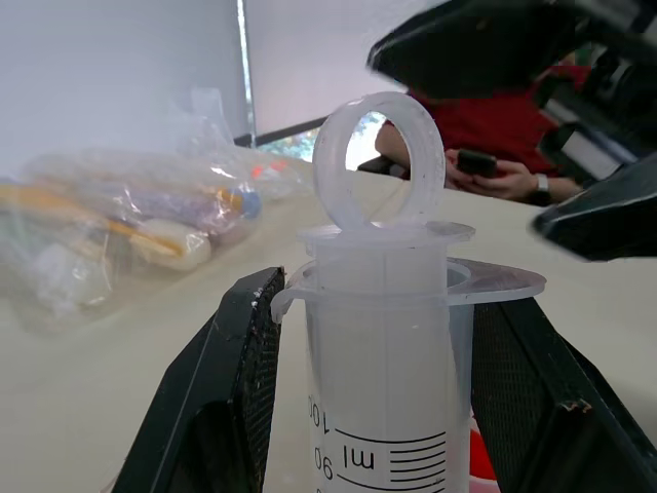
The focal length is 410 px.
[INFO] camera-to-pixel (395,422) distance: 7.7 centimetres
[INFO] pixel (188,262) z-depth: 40.4 centimetres
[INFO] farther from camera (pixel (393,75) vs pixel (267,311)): Pixel (393,75)
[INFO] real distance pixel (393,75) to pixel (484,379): 7.8 centimetres
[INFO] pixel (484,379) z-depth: 8.0 centimetres
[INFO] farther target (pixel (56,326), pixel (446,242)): Pixel (56,326)
